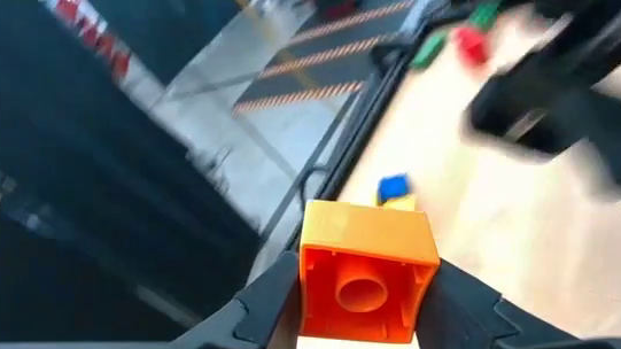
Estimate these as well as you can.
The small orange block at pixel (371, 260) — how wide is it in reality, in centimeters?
approximately 3.1 centimeters
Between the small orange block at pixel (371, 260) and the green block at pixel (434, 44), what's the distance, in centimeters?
approximately 58.6 centimeters
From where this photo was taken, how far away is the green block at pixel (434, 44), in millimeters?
approximately 581 millimeters
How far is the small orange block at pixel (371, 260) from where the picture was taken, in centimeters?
approximately 9.2 centimeters
